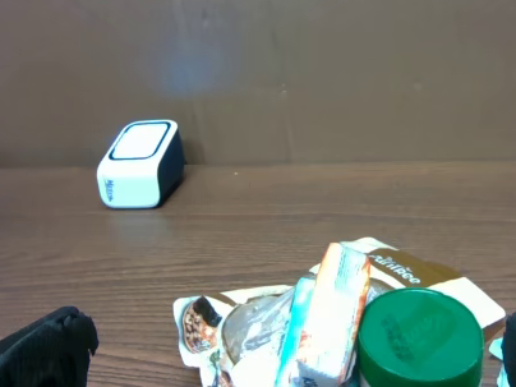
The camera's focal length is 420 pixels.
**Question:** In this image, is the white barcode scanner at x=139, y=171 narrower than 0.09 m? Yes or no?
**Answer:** no

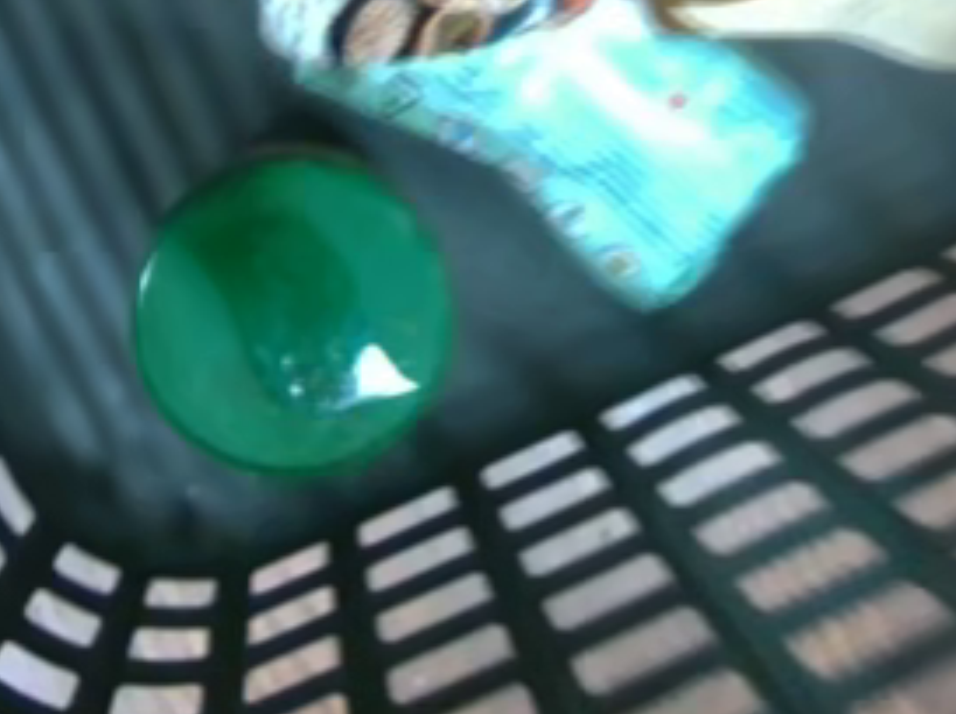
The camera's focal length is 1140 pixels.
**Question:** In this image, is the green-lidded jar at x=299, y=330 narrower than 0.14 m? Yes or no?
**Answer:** yes

